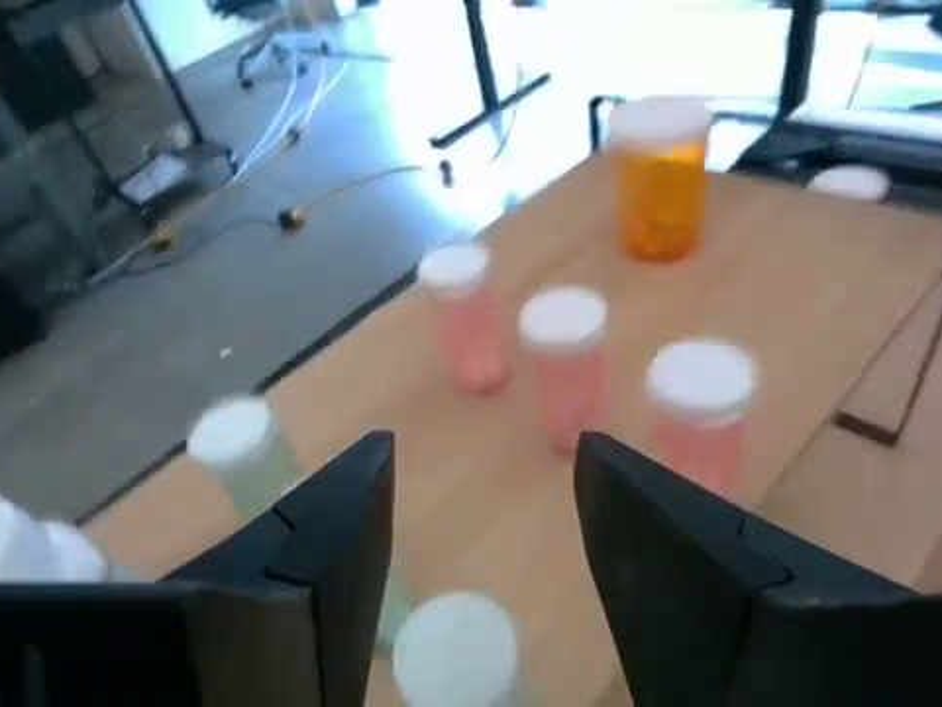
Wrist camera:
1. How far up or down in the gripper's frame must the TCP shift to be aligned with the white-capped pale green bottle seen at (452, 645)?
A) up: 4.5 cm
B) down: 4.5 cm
B)
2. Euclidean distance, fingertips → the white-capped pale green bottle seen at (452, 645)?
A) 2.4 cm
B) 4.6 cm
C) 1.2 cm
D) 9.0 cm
B)
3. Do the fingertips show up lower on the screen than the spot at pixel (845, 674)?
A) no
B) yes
A)
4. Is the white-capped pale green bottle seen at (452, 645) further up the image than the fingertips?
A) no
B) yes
A)
